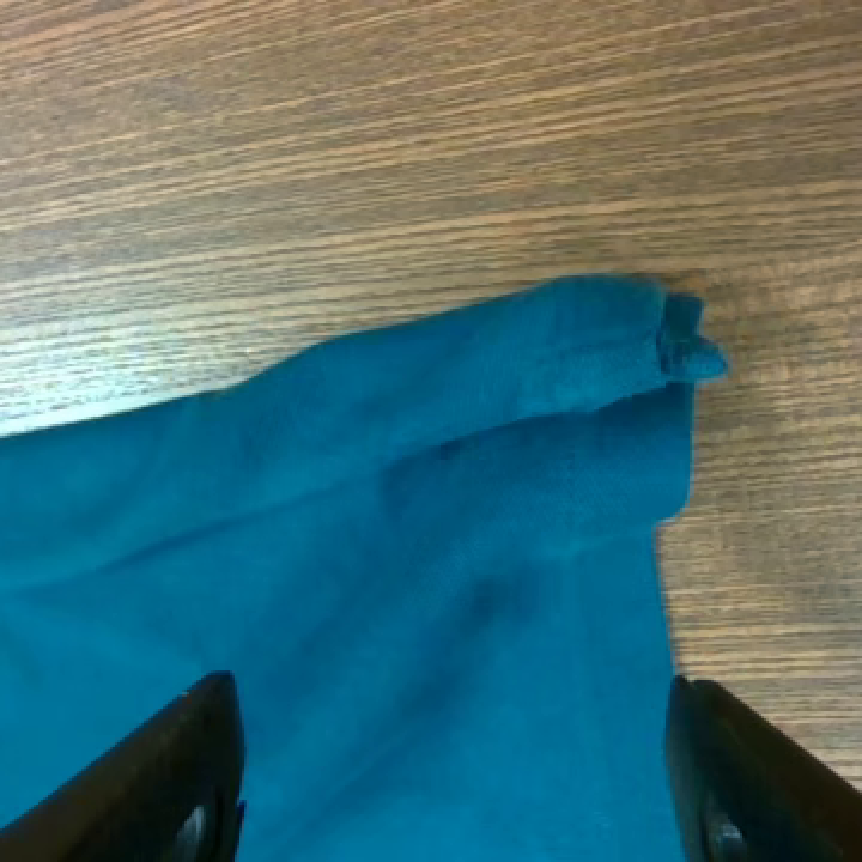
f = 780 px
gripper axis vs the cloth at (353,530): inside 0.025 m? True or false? False.
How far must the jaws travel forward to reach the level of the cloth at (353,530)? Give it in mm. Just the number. 88
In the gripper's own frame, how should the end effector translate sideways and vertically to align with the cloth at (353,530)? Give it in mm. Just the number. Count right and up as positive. [-29, -29]
